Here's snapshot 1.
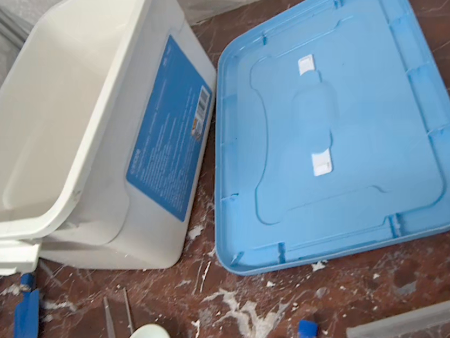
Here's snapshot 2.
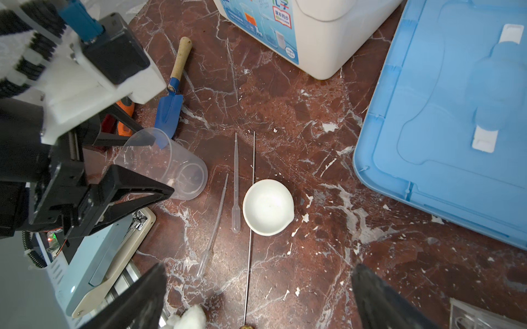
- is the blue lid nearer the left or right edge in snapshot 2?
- Right
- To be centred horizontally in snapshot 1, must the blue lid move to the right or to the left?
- Left
